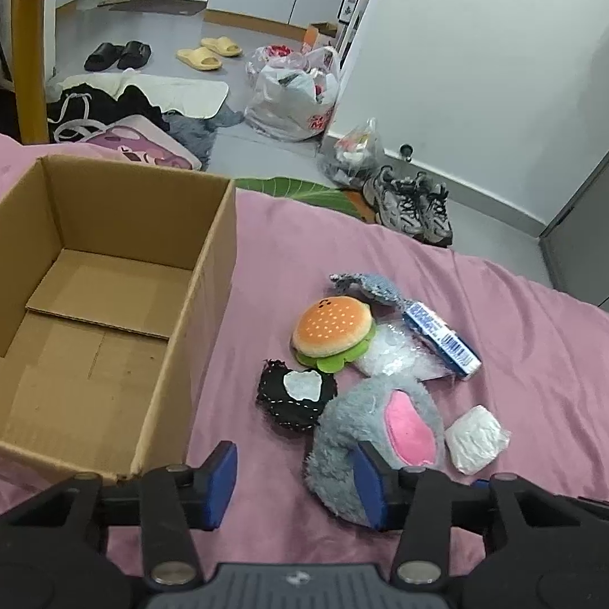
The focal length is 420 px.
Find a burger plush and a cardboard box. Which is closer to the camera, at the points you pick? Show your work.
Burger plush: pixel (334, 332), depth ≈ 28.8 cm
Cardboard box: pixel (58, 349), depth ≈ 25.8 cm
Comparison: 25.8 < 28.8
Closer: cardboard box
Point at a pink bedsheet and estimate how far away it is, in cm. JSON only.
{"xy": [565, 377], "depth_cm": 35.5}
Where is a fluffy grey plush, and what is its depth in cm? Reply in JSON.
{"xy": [352, 418], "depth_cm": 22.3}
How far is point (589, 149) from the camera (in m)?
1.029
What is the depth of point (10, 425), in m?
0.221
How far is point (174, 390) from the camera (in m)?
0.182
